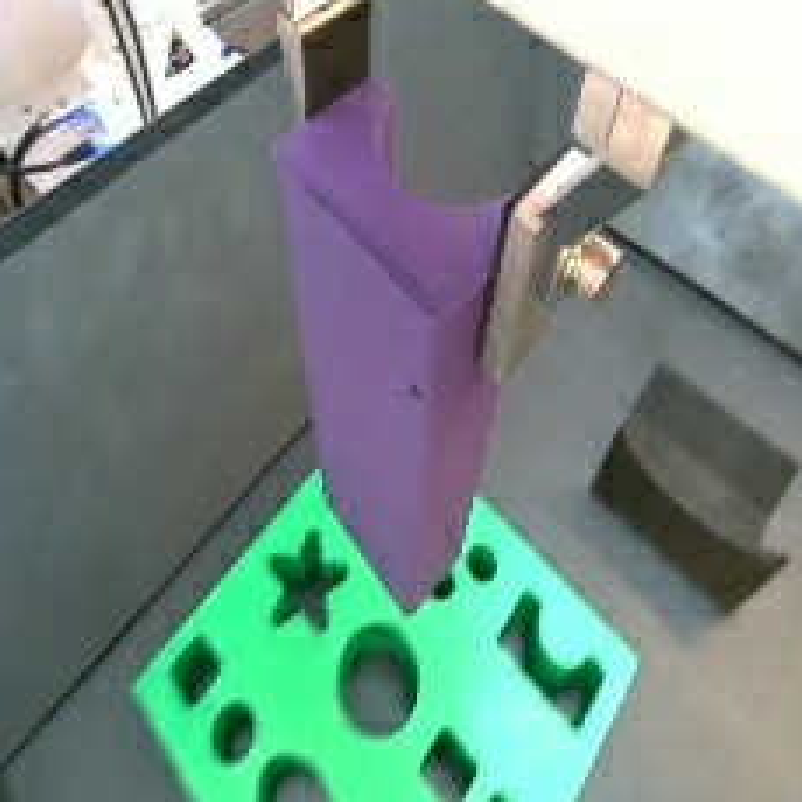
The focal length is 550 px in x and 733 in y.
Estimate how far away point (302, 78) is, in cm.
14.9
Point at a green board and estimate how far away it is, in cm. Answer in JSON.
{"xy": [509, 688], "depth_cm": 34.2}
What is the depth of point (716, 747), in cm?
36.9
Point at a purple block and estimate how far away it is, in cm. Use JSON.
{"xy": [390, 285], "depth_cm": 13.1}
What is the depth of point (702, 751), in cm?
36.8
